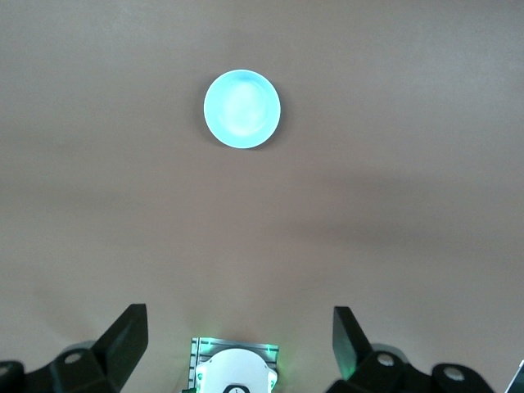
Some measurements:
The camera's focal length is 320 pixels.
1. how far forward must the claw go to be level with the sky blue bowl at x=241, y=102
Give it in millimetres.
392 millimetres
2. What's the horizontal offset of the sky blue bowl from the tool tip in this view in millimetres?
left: 24 millimetres
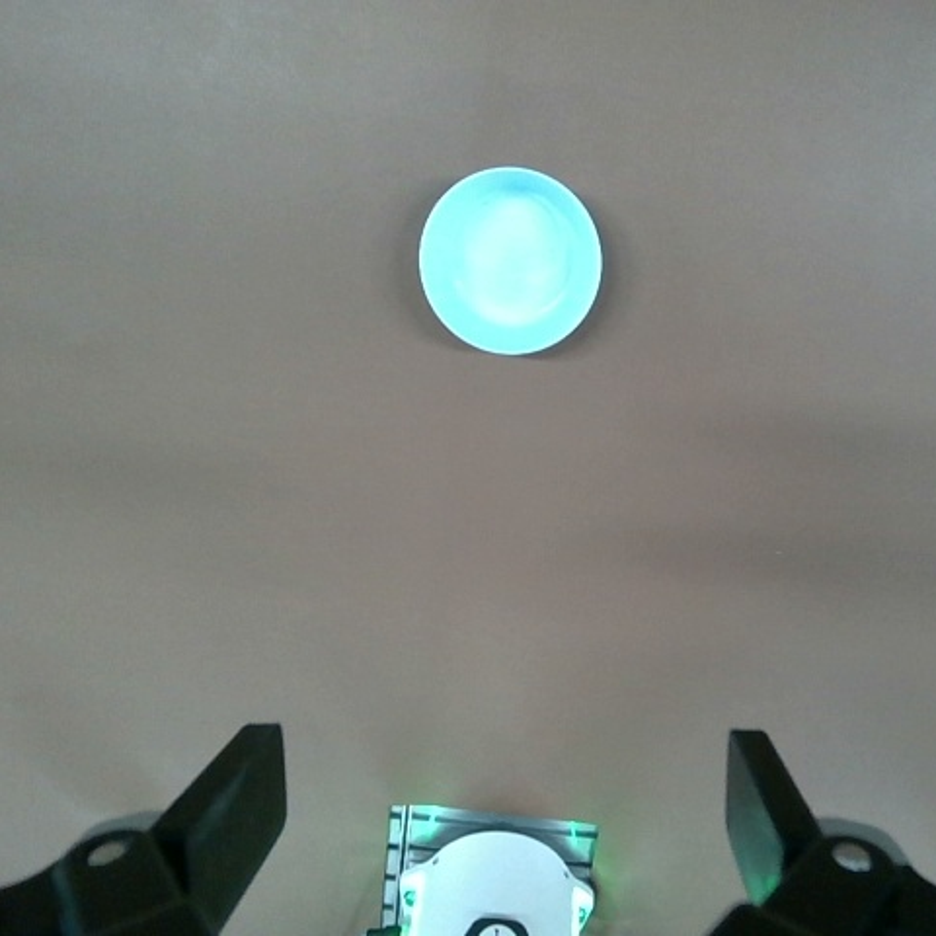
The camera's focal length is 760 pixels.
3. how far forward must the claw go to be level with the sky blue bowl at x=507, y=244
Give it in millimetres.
392 millimetres
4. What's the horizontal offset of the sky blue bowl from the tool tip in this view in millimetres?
left: 24 millimetres
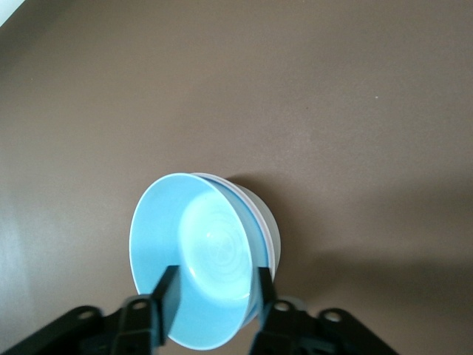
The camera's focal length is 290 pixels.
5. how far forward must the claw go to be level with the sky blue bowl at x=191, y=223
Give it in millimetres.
85 millimetres
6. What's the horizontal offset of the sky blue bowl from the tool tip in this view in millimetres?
left: 29 millimetres
